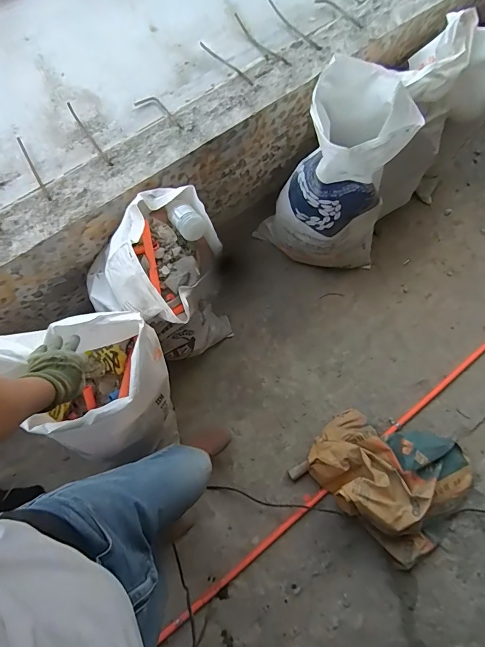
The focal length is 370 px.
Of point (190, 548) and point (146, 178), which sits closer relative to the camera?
point (146, 178)

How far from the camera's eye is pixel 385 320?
4.689 ft

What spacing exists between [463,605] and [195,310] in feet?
4.04

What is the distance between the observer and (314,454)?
121.0cm

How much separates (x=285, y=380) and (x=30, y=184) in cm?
96.6

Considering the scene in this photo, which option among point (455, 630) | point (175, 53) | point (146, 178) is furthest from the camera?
point (455, 630)

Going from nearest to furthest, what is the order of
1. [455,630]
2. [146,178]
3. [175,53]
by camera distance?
[146,178] → [175,53] → [455,630]

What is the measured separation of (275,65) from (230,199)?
40.6 cm

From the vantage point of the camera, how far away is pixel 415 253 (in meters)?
1.49

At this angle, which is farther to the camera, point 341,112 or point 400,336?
point 400,336

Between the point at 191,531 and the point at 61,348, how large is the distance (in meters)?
0.84

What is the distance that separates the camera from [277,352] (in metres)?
1.37

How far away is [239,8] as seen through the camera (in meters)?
1.08

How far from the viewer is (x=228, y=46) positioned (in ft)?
3.47

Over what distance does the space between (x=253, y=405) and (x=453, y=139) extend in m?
1.15

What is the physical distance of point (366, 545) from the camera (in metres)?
1.25

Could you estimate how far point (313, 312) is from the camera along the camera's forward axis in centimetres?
141.0

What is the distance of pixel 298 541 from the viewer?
1219 mm

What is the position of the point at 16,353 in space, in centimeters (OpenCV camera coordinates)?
(-43.5, 5.8, 72.0)

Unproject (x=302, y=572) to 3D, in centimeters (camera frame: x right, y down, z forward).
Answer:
(19.1, 79.9, 120.1)

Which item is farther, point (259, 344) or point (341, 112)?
point (259, 344)

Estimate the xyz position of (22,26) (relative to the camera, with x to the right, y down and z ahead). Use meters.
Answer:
(-0.572, -0.771, 0.971)

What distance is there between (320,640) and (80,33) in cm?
186.4
